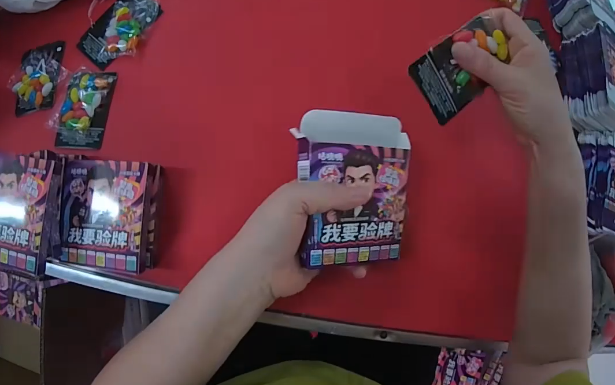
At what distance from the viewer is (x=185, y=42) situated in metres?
0.337

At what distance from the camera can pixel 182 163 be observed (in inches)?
12.91

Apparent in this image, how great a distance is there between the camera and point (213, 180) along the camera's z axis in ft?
1.109

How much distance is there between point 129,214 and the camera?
276 millimetres

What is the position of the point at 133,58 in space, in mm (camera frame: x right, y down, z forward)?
(-181, -149, 327)

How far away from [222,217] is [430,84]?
0.734ft

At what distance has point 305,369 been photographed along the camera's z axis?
325 mm

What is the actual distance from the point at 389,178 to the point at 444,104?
0.246ft

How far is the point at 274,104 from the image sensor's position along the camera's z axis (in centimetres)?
36.1

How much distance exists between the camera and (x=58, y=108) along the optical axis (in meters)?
0.301

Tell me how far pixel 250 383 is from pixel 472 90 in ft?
1.078

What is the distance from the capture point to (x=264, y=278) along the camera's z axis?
0.827 ft

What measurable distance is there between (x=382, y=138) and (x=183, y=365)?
23.2cm

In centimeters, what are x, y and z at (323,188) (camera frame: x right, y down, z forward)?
(1.1, -0.3, 24.8)

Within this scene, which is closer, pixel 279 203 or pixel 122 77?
pixel 279 203

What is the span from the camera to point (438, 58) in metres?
0.247

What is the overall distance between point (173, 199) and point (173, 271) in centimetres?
6.8

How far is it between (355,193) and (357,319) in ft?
0.476

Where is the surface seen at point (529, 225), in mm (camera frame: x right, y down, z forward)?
(195, 22, 269)
